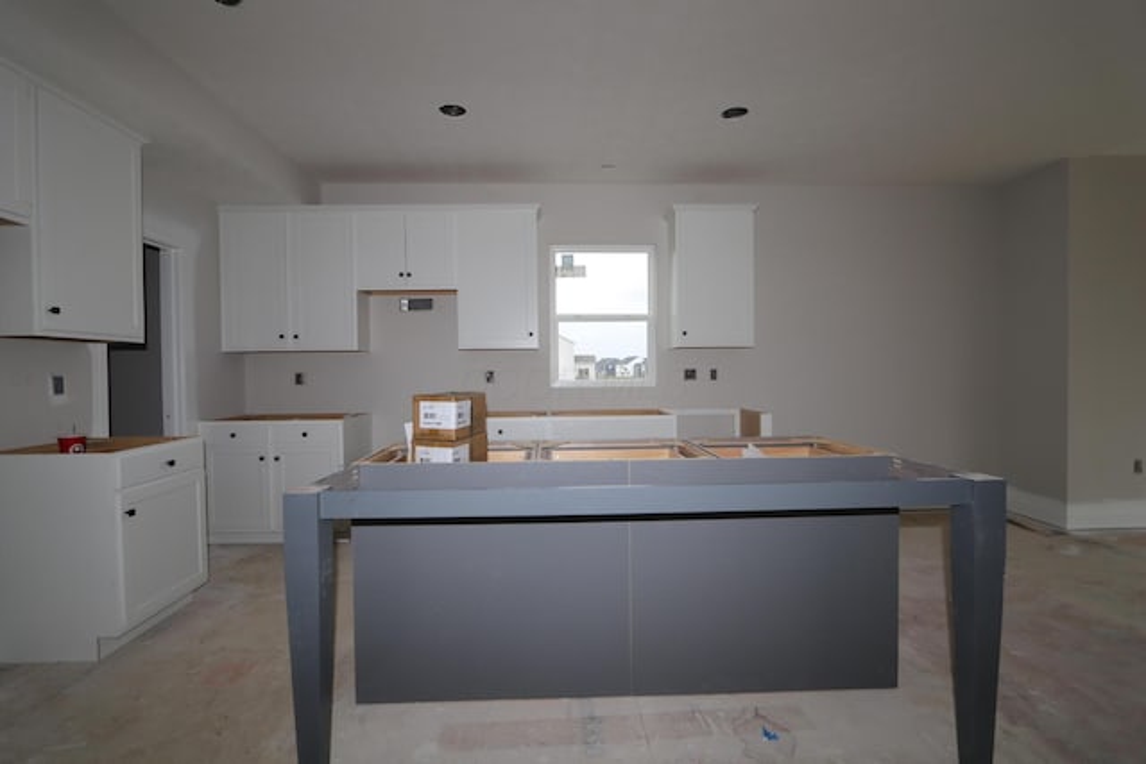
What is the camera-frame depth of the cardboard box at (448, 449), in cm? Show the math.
Edges: (410, 451), (487, 447)
Real size across the line of sight ≈ 24.1 cm
Size in pixels = sqrt((487 - 410)^2 + (451 - 447)^2) = 77 px
Focal length ≈ 520 px
Depth = focal length * real size / size in pixels = 520 * 24.1 / 77 = 162.8 cm
